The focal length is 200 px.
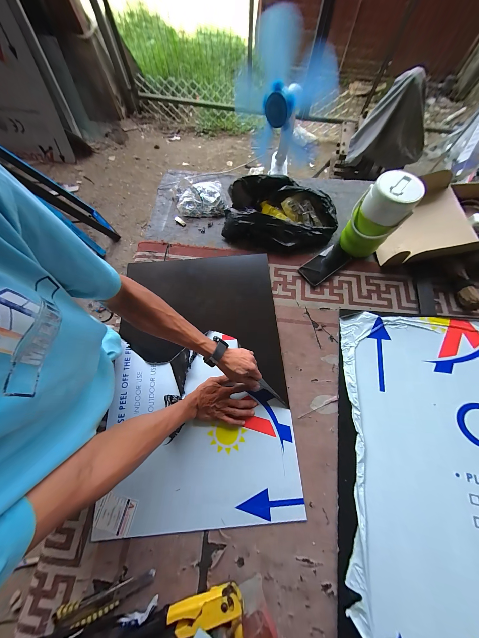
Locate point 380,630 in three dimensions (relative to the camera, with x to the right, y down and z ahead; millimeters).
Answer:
(249, 551, 361)

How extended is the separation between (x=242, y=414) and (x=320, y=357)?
255 mm

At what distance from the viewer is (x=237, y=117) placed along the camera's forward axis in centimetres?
212.4

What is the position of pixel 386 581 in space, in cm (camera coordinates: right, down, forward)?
(27.9, 49.9, 38.8)

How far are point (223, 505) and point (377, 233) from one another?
767 millimetres

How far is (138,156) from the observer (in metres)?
2.053

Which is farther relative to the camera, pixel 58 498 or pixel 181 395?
pixel 181 395

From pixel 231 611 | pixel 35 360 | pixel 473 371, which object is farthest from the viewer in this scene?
pixel 473 371

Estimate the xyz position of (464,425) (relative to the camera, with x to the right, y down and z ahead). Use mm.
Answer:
(489, 232, 445)

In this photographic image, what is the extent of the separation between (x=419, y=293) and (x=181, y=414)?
29.38 inches

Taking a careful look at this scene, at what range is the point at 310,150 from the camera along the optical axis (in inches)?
81.64

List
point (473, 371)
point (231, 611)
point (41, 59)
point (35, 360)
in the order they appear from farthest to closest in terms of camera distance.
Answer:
point (41, 59), point (473, 371), point (231, 611), point (35, 360)

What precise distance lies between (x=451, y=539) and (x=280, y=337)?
502 millimetres

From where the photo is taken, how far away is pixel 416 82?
0.769m

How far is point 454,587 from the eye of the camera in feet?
1.189

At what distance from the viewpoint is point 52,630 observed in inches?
14.52

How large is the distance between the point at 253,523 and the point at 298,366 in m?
0.350

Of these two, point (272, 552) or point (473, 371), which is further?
point (473, 371)

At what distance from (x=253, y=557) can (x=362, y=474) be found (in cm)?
28.5

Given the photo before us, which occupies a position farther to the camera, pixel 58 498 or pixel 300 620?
pixel 300 620

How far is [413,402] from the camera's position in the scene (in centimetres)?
48.2

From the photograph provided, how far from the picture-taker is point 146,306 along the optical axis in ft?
1.192

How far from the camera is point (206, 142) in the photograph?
2.179m
